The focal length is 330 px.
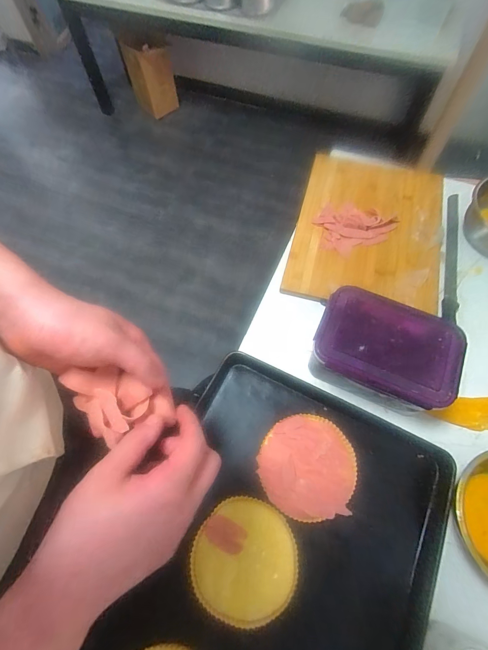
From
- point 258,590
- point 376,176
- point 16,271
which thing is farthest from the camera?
point 376,176

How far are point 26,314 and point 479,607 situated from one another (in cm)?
64.7

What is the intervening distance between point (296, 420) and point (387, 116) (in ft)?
7.449

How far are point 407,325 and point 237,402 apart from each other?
302 mm

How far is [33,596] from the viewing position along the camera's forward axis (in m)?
0.206

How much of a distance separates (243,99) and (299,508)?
8.765 ft

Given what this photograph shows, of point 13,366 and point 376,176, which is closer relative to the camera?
point 13,366

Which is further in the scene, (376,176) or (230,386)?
(376,176)

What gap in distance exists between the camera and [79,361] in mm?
275

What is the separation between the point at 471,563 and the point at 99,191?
2.230 meters

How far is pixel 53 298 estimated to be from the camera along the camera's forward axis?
26.4 cm

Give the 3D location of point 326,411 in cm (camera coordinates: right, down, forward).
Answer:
(14.1, 14.8, 56.5)

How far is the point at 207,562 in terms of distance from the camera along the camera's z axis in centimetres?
45.5

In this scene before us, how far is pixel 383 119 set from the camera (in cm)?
208.1

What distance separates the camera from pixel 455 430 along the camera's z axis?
1.795 ft

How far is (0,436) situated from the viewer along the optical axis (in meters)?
0.231

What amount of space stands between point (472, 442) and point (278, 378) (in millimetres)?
331

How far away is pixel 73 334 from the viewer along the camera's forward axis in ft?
0.853

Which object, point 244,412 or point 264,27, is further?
point 264,27

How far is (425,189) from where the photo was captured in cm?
73.7

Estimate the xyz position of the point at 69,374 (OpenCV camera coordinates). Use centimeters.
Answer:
(-16.1, 4.6, 30.3)

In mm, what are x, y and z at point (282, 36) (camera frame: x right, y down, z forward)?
(191, -1426, 1628)

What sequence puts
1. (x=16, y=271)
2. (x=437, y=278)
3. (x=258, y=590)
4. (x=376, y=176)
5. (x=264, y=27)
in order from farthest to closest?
(x=264, y=27) > (x=376, y=176) > (x=437, y=278) > (x=258, y=590) > (x=16, y=271)
